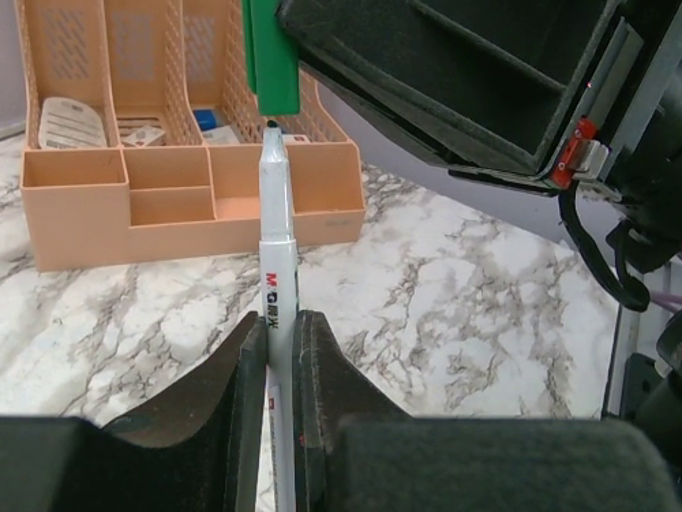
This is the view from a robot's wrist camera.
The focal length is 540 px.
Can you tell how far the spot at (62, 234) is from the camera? Its depth is about 44.6 centimetres.
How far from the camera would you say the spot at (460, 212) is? The spot at (460, 212) sits about 69.2 centimetres away.
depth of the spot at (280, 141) Looks like 14.1 centimetres.
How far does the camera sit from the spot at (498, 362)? Its depth is about 49.2 centimetres.
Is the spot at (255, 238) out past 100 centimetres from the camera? no
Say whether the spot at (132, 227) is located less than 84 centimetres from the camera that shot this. yes
